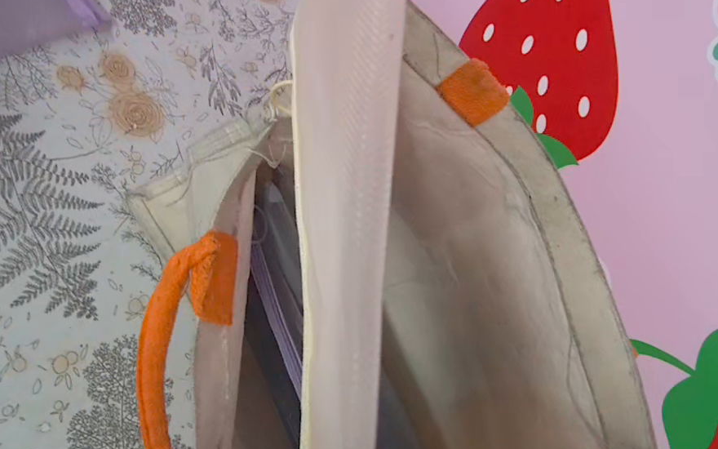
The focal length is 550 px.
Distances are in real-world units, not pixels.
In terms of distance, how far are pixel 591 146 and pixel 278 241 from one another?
0.273m

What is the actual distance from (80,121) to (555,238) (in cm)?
37.2

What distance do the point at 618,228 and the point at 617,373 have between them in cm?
14.1

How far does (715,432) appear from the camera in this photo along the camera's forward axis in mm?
410

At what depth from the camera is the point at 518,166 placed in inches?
14.70

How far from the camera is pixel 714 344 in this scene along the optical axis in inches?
15.81

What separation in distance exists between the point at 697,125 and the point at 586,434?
215 millimetres

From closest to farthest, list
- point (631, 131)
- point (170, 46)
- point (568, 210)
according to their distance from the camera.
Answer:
point (568, 210)
point (631, 131)
point (170, 46)

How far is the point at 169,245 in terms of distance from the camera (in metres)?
0.443

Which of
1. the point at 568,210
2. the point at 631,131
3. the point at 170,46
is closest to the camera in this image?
the point at 568,210

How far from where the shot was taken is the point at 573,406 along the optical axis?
34.9 cm

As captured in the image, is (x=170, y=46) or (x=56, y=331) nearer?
(x=56, y=331)

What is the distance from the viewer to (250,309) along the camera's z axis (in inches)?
13.35

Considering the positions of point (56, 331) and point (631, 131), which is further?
point (631, 131)

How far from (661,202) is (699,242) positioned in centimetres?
3.7

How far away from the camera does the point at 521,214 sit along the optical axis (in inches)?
15.09

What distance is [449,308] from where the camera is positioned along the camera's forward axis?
0.446 meters

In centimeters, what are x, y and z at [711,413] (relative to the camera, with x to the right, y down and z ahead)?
(25.7, 12.7, 41.0)

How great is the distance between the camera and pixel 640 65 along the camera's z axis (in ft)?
1.344

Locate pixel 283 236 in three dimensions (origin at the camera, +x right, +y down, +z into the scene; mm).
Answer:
(-47, 6, 342)

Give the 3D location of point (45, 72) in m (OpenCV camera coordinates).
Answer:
(-0.252, -0.115, 0.433)

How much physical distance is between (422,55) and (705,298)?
10.42 inches
